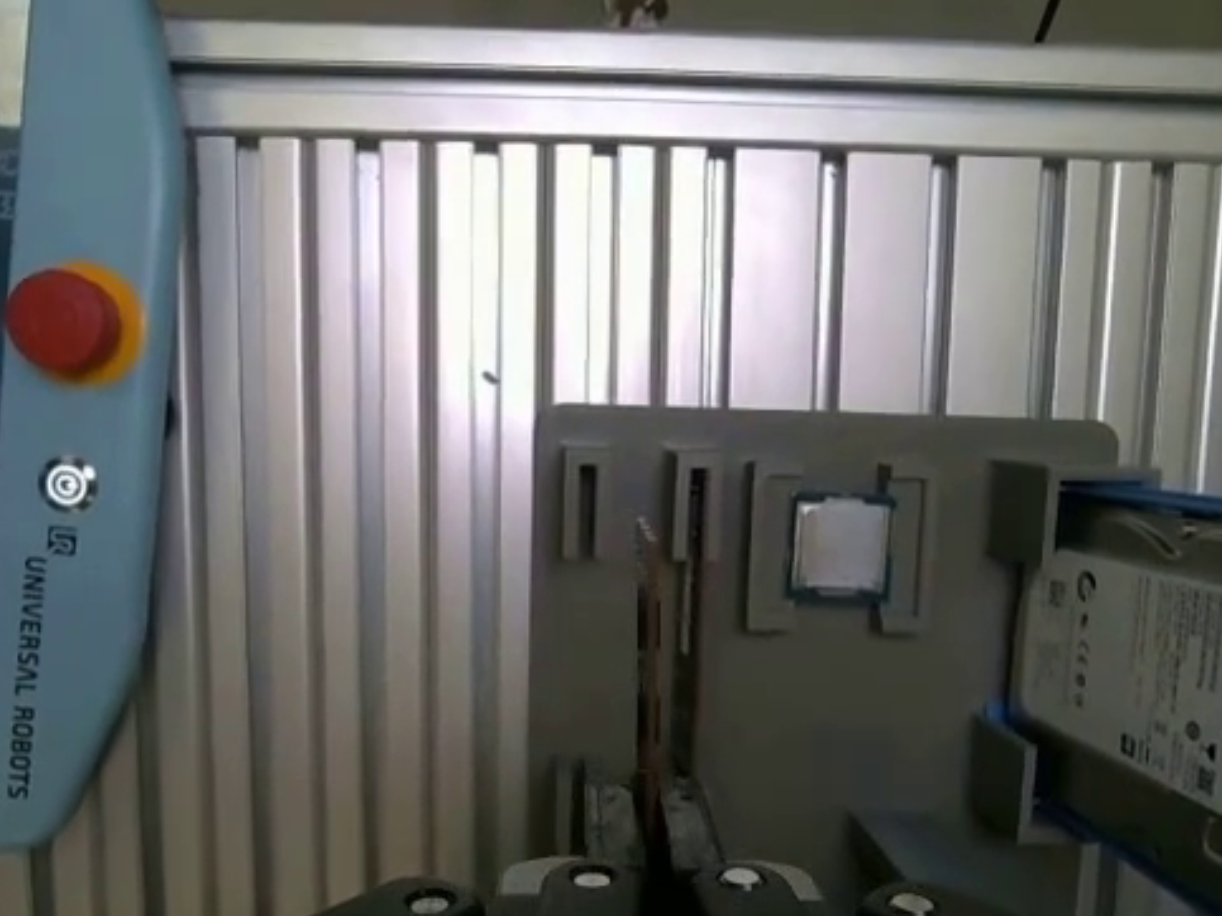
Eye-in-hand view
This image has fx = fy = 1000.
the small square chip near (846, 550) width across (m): 0.03
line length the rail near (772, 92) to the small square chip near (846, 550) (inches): 6
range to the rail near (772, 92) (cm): 34
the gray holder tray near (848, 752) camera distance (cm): 36
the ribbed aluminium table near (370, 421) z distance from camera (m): 0.34
